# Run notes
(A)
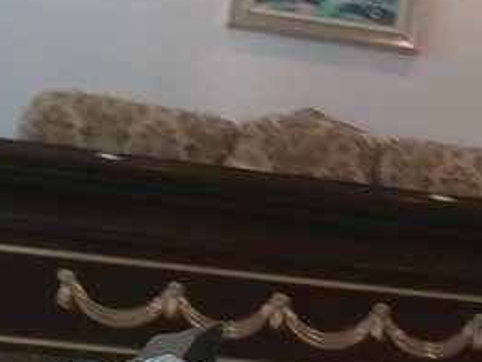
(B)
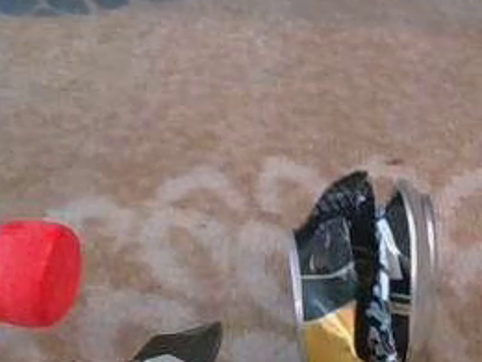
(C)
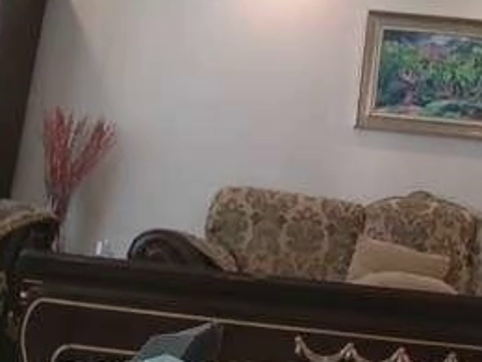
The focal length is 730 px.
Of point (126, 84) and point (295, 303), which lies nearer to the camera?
Point (295, 303)

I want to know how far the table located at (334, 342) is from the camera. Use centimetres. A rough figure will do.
About 157 centimetres

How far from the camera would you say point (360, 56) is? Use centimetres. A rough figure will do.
About 390 centimetres

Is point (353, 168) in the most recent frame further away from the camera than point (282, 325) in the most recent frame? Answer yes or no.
Yes

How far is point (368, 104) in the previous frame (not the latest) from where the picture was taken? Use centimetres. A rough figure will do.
About 41 centimetres

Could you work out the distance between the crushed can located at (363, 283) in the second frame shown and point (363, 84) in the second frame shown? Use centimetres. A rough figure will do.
About 25 centimetres

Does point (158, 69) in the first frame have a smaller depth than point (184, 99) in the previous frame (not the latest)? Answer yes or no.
No

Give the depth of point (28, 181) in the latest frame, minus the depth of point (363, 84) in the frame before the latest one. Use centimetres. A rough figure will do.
373 centimetres

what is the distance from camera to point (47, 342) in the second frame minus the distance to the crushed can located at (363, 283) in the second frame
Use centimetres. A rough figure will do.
About 5 centimetres

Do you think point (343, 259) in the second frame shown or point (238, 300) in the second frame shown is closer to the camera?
Point (343, 259) in the second frame shown

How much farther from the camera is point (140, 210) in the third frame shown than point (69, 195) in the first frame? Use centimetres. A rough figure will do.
320 centimetres

